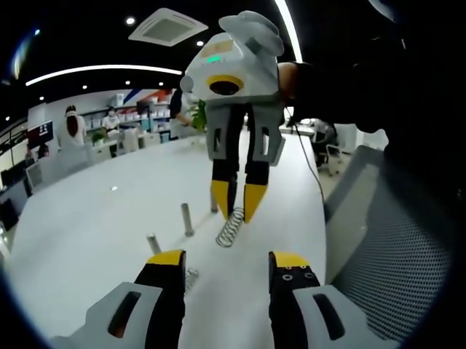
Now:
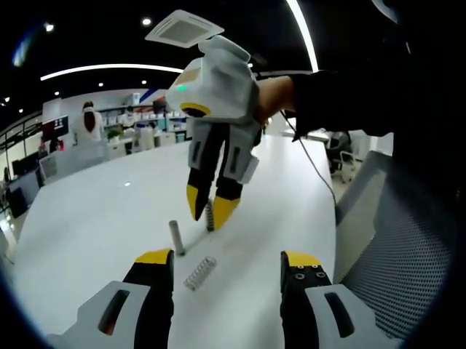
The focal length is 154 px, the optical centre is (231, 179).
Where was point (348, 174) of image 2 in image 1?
[335, 167]
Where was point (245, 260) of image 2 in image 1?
[230, 266]
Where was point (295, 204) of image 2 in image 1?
[282, 202]
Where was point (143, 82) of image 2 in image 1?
[127, 83]
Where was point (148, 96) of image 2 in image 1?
[132, 96]
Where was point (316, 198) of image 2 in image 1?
[303, 194]
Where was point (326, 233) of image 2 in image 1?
[316, 231]
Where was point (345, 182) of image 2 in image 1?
[332, 176]
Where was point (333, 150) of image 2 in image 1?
[319, 144]
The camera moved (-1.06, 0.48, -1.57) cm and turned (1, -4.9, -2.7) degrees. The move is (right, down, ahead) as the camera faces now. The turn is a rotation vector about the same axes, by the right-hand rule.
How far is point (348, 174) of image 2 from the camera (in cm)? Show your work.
Match in image 1: (335, 167)
Lens distortion: too large to triangulate
Depth ≈ 280.9 cm
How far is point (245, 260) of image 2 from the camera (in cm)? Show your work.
Match in image 1: (230, 266)
Lens distortion: too large to triangulate
Depth ≈ 19.2 cm
